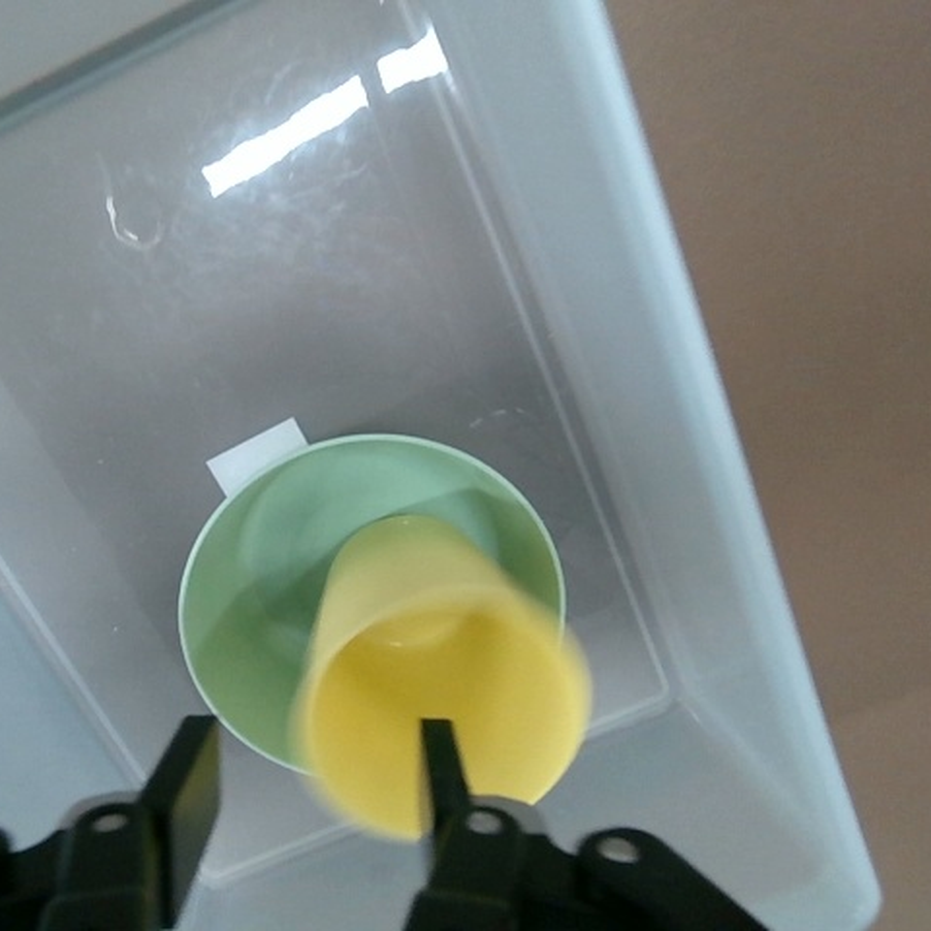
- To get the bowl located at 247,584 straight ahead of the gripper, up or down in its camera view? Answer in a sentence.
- Shift up, then it points at the bowl located at 247,584.
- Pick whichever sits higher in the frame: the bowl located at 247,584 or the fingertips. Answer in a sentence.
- In the frame, the bowl located at 247,584 appears higher than the fingertips.
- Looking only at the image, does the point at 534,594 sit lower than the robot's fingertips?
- No.
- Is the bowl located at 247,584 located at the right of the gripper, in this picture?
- No
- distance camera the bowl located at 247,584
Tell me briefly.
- 27.9 centimetres from the camera.
